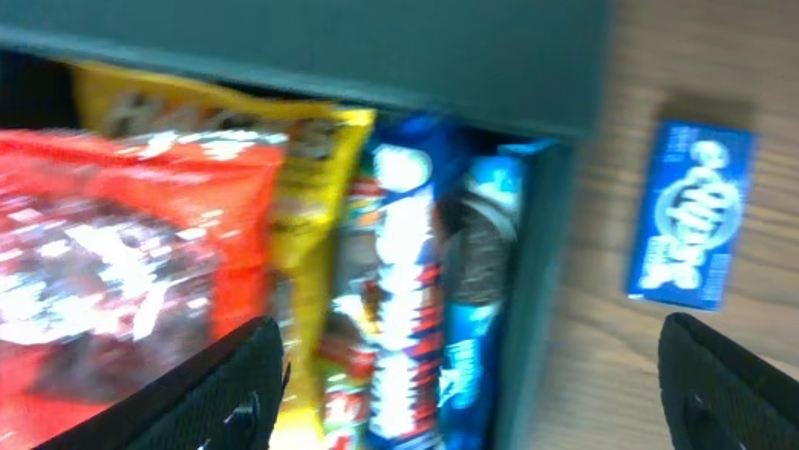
Along the tool axis, the lid sits beyond the tool tip by 96 millimetres.
The left/right gap between the gripper fingers and the lid measures 20 millimetres left.
According to the wrist camera, the lid sits relative to the claw's center line at 54 millimetres up.
